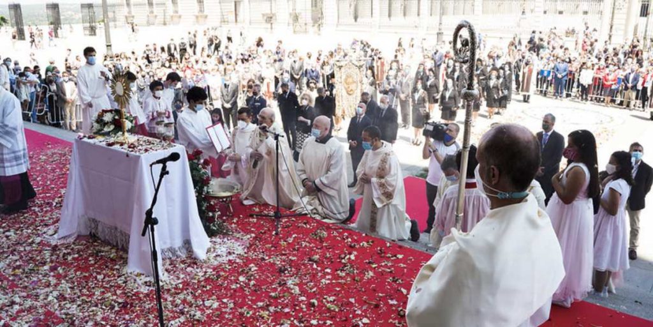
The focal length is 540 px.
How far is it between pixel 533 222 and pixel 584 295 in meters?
3.58

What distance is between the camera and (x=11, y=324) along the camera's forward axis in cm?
477

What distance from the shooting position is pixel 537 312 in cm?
260

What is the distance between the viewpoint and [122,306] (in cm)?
498

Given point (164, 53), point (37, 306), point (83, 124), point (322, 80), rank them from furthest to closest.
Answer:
1. point (164, 53)
2. point (322, 80)
3. point (83, 124)
4. point (37, 306)

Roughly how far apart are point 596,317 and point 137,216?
4473 millimetres

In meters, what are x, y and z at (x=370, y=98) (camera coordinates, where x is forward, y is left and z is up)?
(11.67, -0.95, 1.42)

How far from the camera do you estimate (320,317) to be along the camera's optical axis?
478 cm

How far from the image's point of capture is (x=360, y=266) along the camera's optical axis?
18.9ft

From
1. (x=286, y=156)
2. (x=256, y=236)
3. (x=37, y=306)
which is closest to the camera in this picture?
(x=37, y=306)

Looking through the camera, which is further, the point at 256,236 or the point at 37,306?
the point at 256,236

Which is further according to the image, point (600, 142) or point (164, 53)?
point (164, 53)

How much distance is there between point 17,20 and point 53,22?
3554 mm

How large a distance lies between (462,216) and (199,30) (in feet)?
136

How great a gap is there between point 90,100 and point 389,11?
32.9m

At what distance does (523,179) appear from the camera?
2113 mm

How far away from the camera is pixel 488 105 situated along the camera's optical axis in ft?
55.1

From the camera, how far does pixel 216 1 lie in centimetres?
4759

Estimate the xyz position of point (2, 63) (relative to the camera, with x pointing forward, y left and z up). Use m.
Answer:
(16.94, 10.21, 3.14)

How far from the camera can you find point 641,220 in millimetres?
8648

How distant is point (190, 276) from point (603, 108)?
16.8m

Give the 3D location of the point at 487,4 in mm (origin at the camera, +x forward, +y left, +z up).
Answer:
(36781, -11008, 10834)

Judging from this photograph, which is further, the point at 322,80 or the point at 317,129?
the point at 322,80
